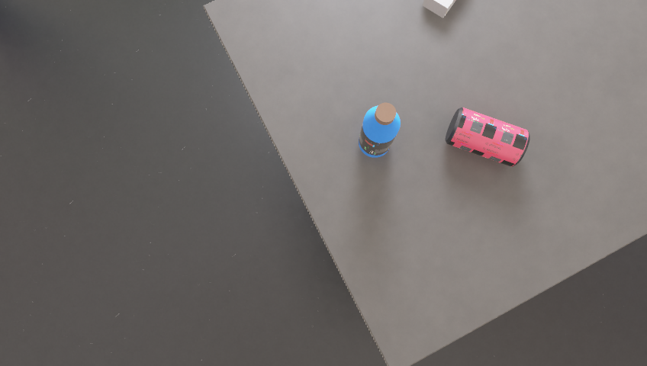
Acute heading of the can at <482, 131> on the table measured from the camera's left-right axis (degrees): 21
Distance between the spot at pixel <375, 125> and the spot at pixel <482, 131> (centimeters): 19.1
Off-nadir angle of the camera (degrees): 12
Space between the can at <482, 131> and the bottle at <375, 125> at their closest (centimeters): 9.0
